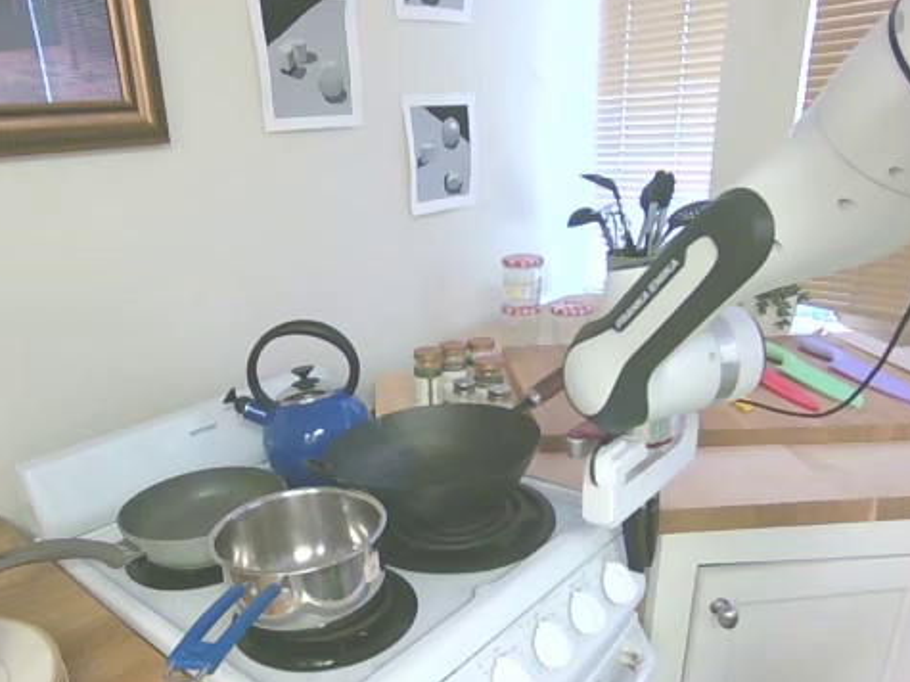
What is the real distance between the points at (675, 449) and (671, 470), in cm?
2.4
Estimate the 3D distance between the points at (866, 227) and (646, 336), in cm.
16.0
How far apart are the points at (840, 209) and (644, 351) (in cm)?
16.4
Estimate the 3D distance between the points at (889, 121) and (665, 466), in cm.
45.6
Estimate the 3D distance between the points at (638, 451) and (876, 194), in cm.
36.1
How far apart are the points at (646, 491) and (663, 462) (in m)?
0.04
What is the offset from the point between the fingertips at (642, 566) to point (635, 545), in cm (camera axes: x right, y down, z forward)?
-1.6, -2.7, -2.0
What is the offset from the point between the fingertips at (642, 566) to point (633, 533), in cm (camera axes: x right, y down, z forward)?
-2.0, -4.1, -2.6
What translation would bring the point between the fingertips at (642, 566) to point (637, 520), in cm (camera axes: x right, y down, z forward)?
-2.1, -5.8, -4.0
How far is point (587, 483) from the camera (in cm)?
76.3
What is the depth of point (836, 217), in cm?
46.9
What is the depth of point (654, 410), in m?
0.64
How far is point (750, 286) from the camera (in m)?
0.52
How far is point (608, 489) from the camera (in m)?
0.75
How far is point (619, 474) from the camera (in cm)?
75.0
